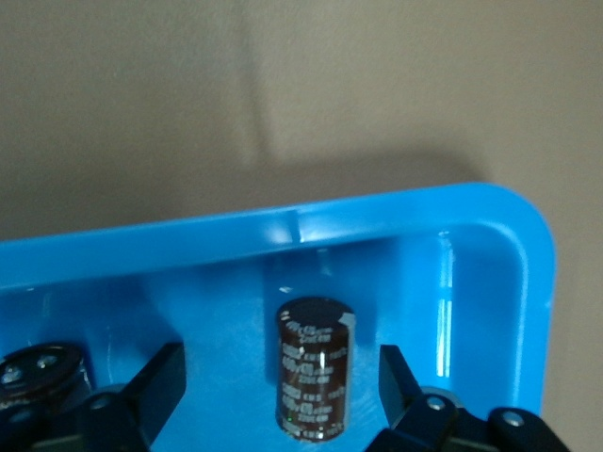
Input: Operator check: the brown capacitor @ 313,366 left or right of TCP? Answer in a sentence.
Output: Relative to my fingers, the brown capacitor @ 313,366 is on my right.
